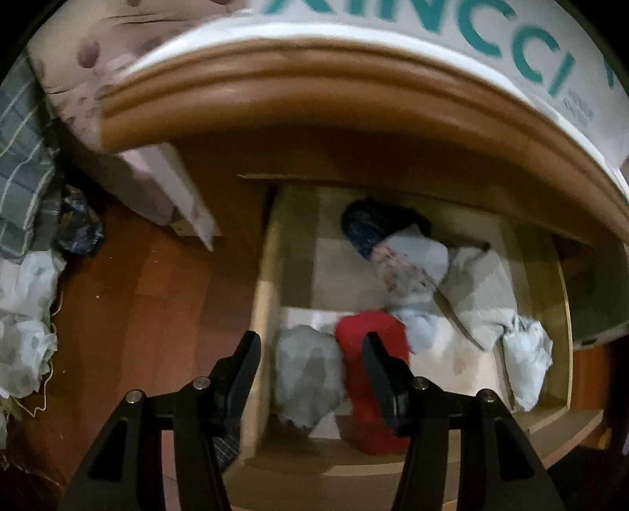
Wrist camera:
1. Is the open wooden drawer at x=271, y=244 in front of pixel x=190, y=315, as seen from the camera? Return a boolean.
True
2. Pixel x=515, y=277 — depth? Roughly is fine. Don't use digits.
Twenty-six centimetres
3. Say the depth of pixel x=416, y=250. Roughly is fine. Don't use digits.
Twenty-two centimetres
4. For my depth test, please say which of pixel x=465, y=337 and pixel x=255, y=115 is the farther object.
Pixel x=465, y=337
